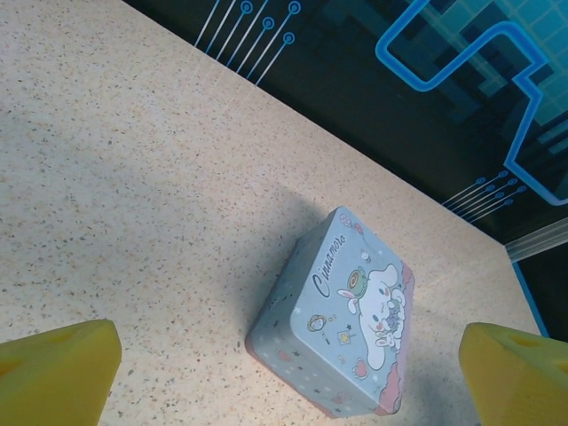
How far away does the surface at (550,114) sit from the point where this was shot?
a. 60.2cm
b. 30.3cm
a. 60.2cm

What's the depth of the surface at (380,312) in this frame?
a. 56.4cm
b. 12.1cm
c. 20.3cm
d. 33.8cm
d. 33.8cm

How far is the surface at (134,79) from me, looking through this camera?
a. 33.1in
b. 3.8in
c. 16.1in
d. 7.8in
c. 16.1in

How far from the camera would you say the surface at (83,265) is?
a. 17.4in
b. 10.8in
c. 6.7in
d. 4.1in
b. 10.8in

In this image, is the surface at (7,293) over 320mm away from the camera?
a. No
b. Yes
a. No

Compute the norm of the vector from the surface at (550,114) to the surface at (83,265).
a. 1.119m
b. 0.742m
b. 0.742m

